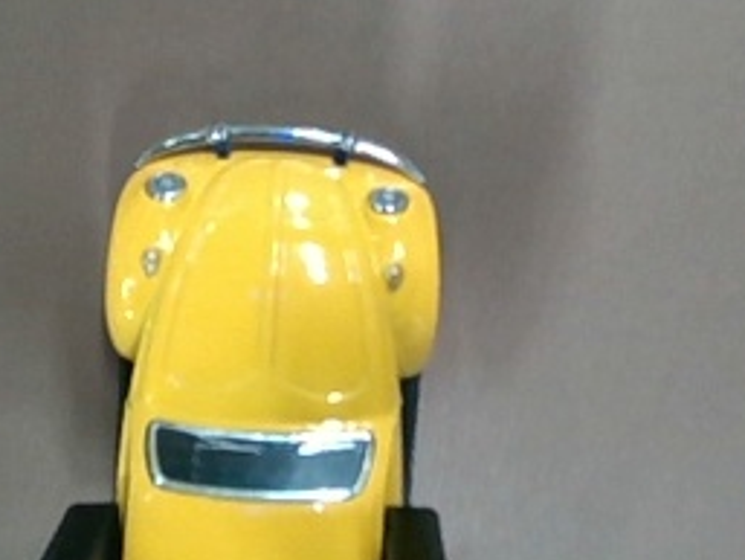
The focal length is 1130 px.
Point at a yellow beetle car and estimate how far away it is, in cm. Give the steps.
Position in the image: (259, 486)
Edges: (117, 480), (401, 496)
Apparent size = √((401 − 117)² + (496 − 480)²) = 284 px
Actual size ≈ 3.8 cm
Distance = focal length × actual size / apparent size = 1130 × 3.8 / 284 = 15.1 cm
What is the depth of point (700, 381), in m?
0.18
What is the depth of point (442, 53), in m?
0.17
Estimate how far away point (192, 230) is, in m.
0.15
